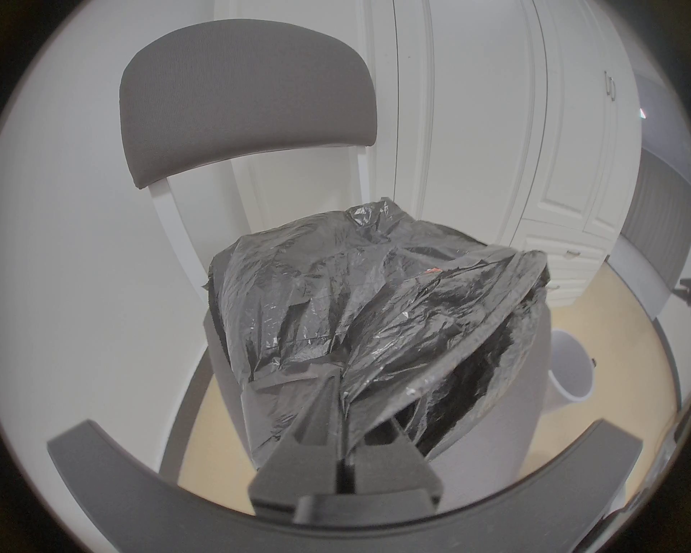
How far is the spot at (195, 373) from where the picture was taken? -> 47.1 cm
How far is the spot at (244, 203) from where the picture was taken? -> 44.8 cm
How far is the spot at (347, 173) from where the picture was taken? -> 39.3 cm
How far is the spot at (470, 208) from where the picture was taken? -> 41.7 cm
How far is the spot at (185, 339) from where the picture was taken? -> 45.9 cm
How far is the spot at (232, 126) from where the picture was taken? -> 14.9 cm
